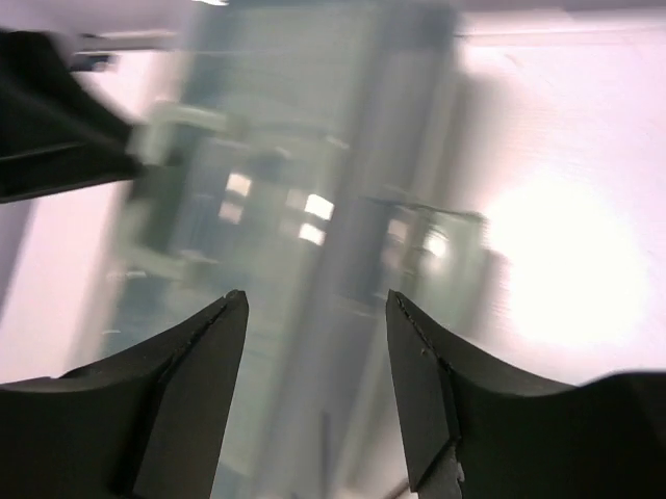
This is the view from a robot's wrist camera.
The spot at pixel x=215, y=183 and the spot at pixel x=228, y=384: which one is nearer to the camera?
The spot at pixel x=228, y=384
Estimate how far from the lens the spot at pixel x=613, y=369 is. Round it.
13 in
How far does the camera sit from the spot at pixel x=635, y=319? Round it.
13 in
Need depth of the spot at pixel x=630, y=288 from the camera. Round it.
13 in
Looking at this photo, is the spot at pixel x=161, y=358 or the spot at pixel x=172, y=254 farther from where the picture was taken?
The spot at pixel x=172, y=254
